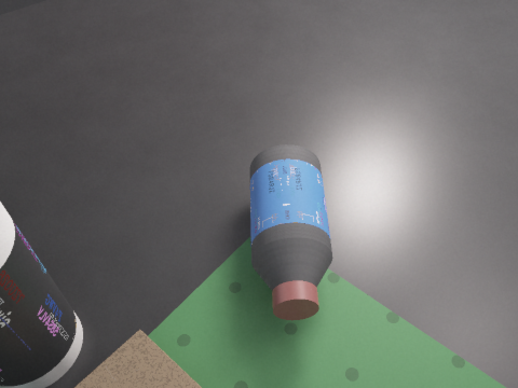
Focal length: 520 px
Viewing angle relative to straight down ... 39 deg
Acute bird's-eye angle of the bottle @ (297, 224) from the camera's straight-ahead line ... 1 deg
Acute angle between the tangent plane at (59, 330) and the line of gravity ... 0 deg
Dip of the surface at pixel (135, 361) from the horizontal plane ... 0 deg
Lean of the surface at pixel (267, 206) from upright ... 55 deg
